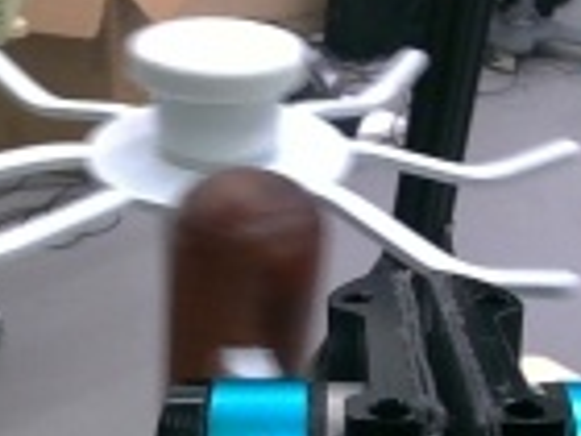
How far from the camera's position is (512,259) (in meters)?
2.249

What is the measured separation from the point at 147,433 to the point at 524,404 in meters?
1.554

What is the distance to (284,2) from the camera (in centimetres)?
344.0

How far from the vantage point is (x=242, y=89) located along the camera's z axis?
0.128 m

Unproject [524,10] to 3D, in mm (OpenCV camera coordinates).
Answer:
(1011, -885, 3937)

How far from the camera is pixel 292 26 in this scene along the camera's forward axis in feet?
11.517

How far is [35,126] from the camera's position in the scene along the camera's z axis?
237.4cm

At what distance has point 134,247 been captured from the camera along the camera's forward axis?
2120mm

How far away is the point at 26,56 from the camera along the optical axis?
227.7 centimetres

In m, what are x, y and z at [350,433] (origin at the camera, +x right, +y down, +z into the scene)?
(0.005, 0.019, 0.077)

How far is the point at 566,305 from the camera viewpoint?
6.841 feet

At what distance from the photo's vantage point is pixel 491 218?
2.452m

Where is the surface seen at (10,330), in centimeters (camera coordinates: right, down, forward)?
(-55.5, 22.5, 179.9)
